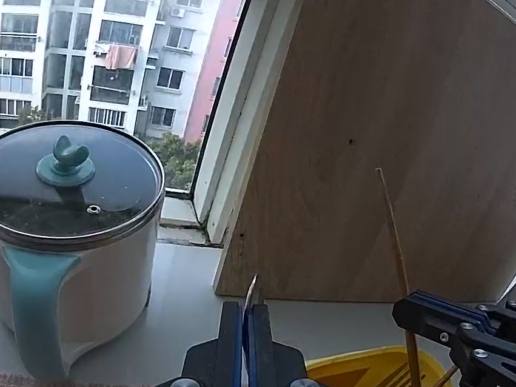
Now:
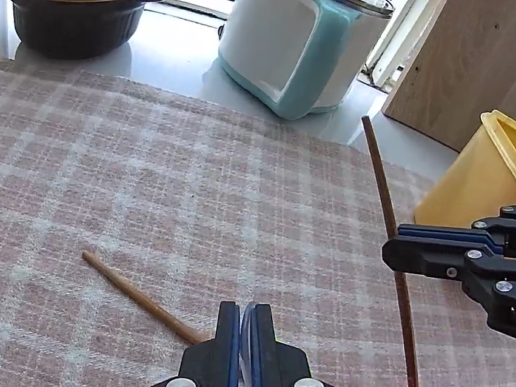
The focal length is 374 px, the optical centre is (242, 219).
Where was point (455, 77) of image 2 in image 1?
[301, 229]
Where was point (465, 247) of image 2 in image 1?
moved
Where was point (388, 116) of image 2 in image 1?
[222, 295]
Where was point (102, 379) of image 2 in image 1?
out of view
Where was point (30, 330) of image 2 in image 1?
out of view
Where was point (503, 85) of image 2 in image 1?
[377, 213]
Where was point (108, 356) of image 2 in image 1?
out of view
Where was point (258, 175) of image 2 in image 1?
out of view
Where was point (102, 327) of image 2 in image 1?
out of view
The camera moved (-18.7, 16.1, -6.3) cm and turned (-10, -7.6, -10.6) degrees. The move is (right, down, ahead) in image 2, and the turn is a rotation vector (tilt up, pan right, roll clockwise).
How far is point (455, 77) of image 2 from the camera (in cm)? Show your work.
In image 1: (301, 229)
Lens distortion: too large to triangulate
Depth ≈ 44.3 cm
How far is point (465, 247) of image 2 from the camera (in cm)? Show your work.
In image 1: it moved, so can't triangulate
Depth ≈ 14.9 cm
